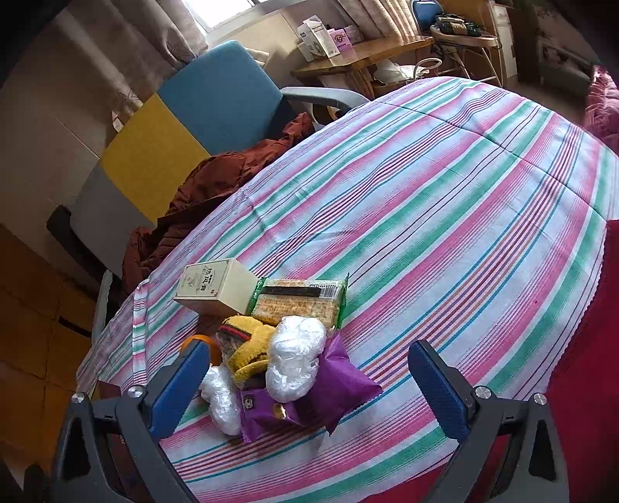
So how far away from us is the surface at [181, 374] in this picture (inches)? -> 3.1 inches
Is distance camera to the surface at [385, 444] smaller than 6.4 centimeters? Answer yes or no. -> no
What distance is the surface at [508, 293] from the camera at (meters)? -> 0.145 meters
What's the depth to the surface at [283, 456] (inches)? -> 6.4 inches
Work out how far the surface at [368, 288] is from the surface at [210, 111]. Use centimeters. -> 89.3 centimeters
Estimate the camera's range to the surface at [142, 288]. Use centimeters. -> 46.1 centimeters
